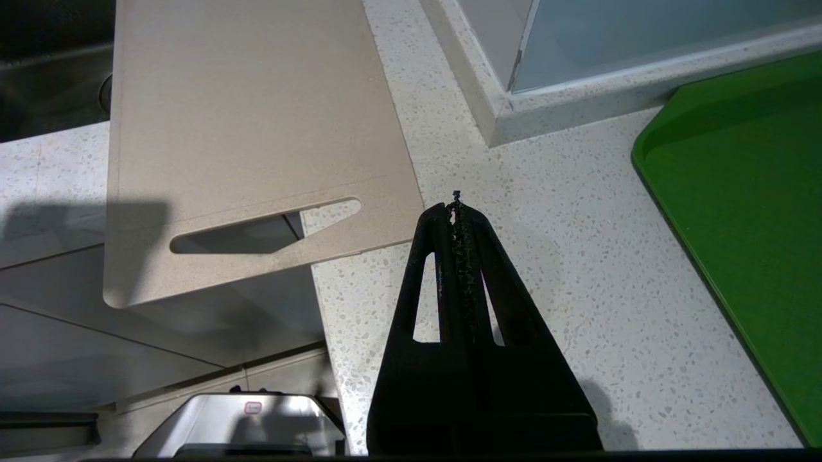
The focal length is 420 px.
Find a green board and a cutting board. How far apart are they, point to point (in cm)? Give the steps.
Green board: at (745, 173), depth ≈ 34.1 cm
Cutting board: at (250, 122), depth ≈ 33.9 cm
Difference across the image ≈ 41.2 cm
Depth difference = 34.1 - 33.9 = 0.2 cm
Total distance = √(difference across the image² + depth difference²) = √(41.2² + 0.2²) = 41.2 cm
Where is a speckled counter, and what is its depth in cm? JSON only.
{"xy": [578, 269], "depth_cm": 30.8}
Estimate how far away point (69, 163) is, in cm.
36.4
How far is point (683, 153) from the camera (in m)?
0.350
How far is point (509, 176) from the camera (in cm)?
34.4
